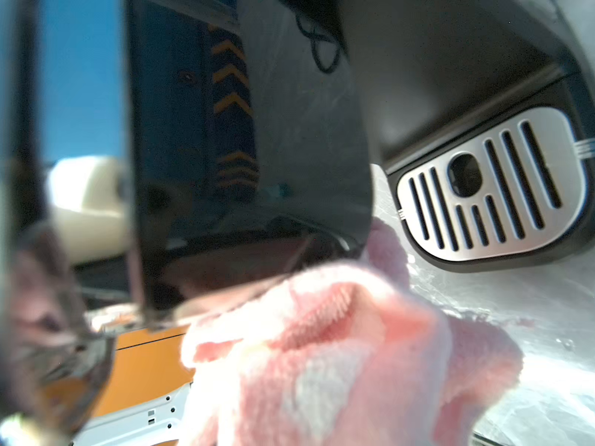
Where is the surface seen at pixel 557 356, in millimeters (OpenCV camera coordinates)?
(153, 73, 155)

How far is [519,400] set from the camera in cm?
17.1

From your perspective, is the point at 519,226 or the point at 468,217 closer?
the point at 519,226

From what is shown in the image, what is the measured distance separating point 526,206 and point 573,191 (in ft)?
0.069

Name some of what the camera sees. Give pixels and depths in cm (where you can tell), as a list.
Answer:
- pink cloth (325, 347)
- drip tray (491, 189): 17.3 cm

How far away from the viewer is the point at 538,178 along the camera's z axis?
0.154m

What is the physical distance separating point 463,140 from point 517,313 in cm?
11.5

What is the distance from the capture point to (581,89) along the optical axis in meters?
0.138

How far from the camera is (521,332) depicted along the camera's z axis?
0.169 m

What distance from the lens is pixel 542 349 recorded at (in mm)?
161

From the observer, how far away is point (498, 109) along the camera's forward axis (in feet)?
0.555

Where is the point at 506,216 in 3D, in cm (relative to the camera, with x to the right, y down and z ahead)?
(13.6, -0.4, 16.9)

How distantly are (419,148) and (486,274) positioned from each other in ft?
0.343

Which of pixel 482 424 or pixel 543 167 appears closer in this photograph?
pixel 543 167

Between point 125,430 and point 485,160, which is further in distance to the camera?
point 125,430

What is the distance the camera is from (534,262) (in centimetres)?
15.8

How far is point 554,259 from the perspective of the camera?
152mm

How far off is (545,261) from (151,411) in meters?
0.500
